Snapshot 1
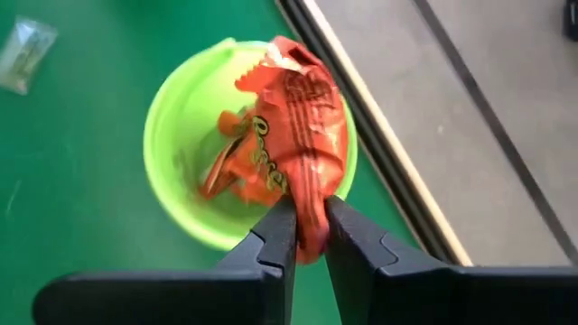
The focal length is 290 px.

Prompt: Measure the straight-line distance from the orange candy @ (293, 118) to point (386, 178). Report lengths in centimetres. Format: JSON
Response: {"value_cm": 26.2}

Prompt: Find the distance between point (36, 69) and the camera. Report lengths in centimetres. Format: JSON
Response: {"value_cm": 29.1}

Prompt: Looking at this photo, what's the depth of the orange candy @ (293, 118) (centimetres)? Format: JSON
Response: {"value_cm": 10.3}

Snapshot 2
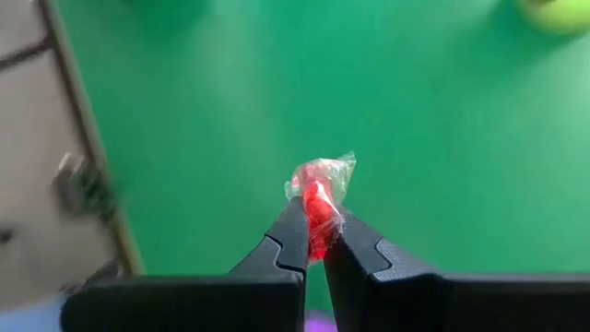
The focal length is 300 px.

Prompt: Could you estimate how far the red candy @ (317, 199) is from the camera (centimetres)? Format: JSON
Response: {"value_cm": 10.1}

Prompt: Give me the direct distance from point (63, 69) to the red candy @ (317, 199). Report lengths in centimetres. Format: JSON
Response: {"value_cm": 43.9}

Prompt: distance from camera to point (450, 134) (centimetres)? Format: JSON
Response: {"value_cm": 33.0}

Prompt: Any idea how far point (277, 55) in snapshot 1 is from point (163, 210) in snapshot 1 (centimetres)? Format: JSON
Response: {"value_cm": 23.6}

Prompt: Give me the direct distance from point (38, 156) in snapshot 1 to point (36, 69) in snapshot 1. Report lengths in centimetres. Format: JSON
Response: {"value_cm": 9.0}

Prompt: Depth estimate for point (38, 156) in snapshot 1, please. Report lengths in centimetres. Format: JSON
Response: {"value_cm": 27.8}

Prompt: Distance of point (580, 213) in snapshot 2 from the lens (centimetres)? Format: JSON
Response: {"value_cm": 30.4}

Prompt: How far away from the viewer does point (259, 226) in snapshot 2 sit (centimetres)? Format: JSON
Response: {"value_cm": 32.7}

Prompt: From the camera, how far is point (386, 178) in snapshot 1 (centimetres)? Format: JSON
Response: {"value_cm": 33.8}

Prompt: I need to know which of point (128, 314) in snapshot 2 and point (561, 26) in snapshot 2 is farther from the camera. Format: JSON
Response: {"value": "point (561, 26) in snapshot 2"}

